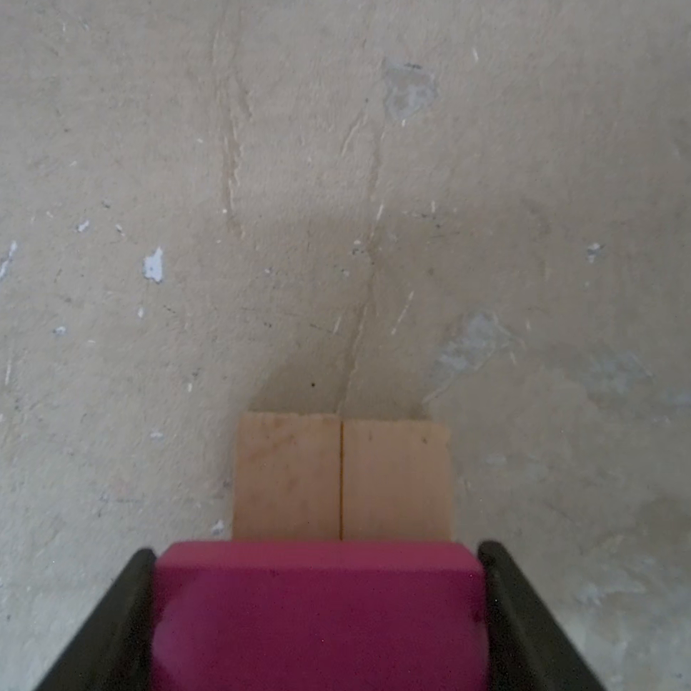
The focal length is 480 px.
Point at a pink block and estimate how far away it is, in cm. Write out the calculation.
Location: (324, 639)
Edge pixels: (153, 638), (486, 638)
Span in the image = 486 - 153 = 333 px
Actual span: about 5.2 cm
Distance from the camera = focal length * actual span / span in the image = 480 * 5.2 / 333 = 7.5 cm
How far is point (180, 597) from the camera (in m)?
0.08
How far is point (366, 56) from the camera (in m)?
0.14
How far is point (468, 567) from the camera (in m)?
0.08
